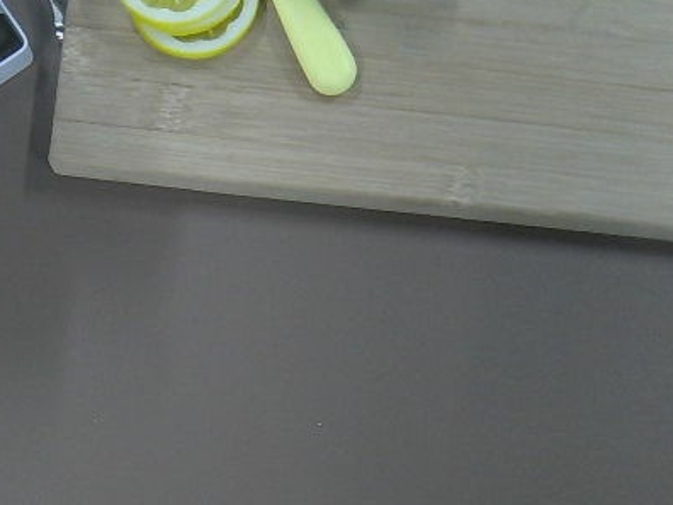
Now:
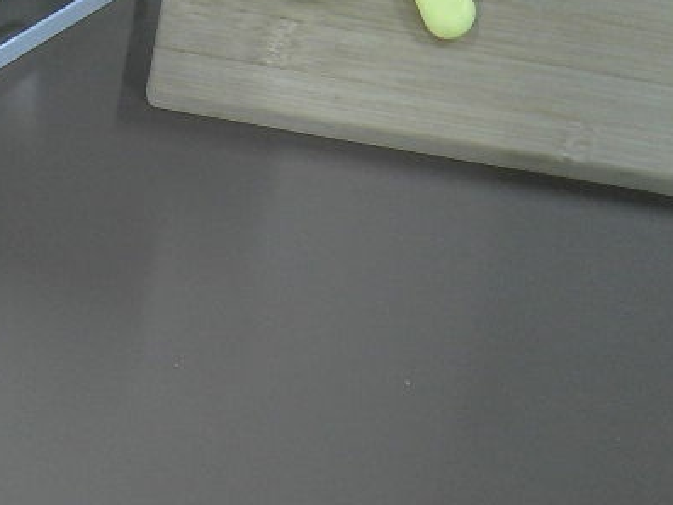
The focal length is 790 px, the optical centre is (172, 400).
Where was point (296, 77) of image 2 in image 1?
[191, 139]
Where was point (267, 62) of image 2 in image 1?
[162, 127]
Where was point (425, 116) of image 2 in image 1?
[316, 169]
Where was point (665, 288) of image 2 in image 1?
[559, 317]
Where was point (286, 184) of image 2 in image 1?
[190, 240]
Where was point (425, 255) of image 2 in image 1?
[328, 301]
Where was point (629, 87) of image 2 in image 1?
[509, 130]
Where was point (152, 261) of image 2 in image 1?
[66, 321]
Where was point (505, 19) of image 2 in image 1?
[386, 73]
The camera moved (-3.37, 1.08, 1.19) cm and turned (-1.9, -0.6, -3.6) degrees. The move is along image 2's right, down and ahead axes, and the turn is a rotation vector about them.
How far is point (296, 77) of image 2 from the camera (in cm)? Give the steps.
Same point in image 1: (191, 139)
Lens distortion: small
Corrected for the turn = (191, 139) rotated by (1.9, 0.6, 3.6) degrees = (217, 112)
Parallax in x = 217 − 296 = -79 px
Pixels from centre = 217 − 172 = 45 px
Depth = (focal length × move right − pixels from centre × move ahead) ÷ parallax = (790 × (-3.37) − 45 × 1.19) ÷ (-79) = (-2662.3 − 53.55) ÷ (-79) = -2715.85 ÷ (-79) = 34.4 cm
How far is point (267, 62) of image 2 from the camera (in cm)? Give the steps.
Same point in image 1: (162, 127)
Lens distortion: small
Corrected for the turn = (162, 127) rotated by (1.9, 0.6, 3.6) degrees = (188, 97)
Parallax in x = 188 − 267 = -79 px
Pixels from centre = 188 − 172 = 16 px
Depth = (focal length × move right − pixels from centre × move ahead) ÷ parallax = (790 × (-3.37) − 16 × 1.19) ÷ (-79) = (-2662.3 − 19.04) ÷ (-79) = -2681.34 ÷ (-79) = 33.9 cm
